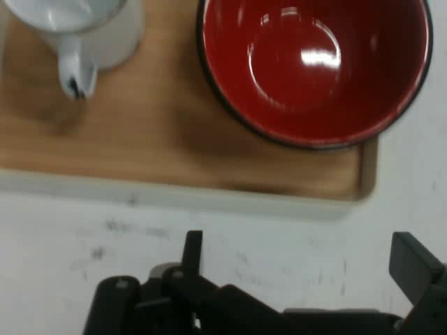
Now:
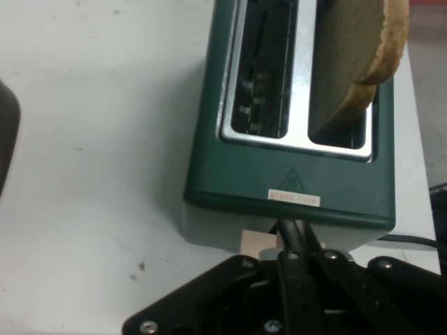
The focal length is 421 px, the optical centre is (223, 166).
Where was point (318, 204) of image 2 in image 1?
out of view
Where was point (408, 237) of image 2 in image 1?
out of view
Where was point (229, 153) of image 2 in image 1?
out of view
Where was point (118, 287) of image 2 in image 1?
out of view
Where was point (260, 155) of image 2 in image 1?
out of view
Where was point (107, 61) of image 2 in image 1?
out of view
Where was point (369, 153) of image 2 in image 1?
out of view
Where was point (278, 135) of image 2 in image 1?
out of view
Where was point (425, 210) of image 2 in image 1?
out of view
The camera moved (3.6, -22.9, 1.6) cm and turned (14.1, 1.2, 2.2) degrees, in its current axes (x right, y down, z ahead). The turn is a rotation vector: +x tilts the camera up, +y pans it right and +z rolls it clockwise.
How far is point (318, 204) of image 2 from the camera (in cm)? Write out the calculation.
In image 1: out of view, so can't triangulate
Depth ≈ 25.0 cm
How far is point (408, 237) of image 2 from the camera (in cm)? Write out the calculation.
In image 1: out of view, so can't triangulate
Depth ≈ 41.2 cm
